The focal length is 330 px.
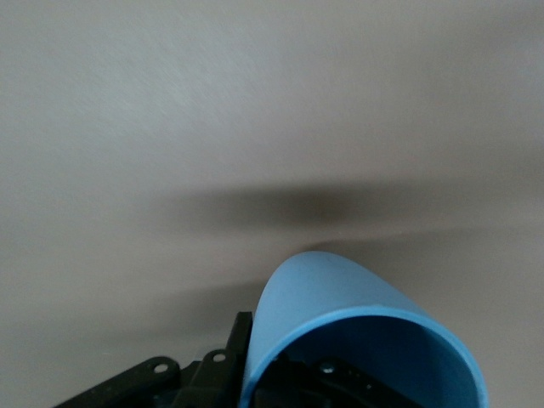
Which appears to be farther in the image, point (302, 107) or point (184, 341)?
point (184, 341)

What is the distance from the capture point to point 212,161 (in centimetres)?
21.5

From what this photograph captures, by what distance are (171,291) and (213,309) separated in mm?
33

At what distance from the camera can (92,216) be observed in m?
0.217

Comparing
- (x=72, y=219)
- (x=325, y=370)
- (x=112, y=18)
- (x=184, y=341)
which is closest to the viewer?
(x=325, y=370)

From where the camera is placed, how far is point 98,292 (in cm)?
22.8

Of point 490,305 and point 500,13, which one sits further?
point 490,305

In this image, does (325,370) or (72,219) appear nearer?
(325,370)

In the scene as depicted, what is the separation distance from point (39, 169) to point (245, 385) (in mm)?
194

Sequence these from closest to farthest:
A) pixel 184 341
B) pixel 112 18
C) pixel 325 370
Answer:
pixel 325 370
pixel 112 18
pixel 184 341

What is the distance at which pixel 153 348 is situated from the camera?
0.239 m

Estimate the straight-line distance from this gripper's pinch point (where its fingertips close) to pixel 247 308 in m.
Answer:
0.075

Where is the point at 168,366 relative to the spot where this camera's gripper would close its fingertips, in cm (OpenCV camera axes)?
(-2.5, -0.8, -5.4)

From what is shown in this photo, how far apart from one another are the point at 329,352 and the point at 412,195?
0.119 meters

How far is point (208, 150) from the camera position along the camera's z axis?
213mm

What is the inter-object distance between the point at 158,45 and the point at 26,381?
253mm

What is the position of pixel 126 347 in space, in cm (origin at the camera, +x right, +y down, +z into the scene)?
(-10.8, 10.2, 23.8)

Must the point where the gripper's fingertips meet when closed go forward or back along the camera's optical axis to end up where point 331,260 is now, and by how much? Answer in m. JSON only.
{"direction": "forward", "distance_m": 0.034}

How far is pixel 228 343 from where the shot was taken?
132mm

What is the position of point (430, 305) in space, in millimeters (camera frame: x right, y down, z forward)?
(117, 73, 246)

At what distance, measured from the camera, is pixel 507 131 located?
0.730 feet

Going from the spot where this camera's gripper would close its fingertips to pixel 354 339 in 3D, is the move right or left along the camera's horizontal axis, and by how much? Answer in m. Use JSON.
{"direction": "right", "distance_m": 0.056}

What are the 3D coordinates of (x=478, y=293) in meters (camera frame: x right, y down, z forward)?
(0.154, 0.065, 0.247)

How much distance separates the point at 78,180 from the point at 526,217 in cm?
31.1

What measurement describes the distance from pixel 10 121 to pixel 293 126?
0.175m

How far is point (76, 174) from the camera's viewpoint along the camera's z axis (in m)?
0.210

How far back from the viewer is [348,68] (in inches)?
8.21
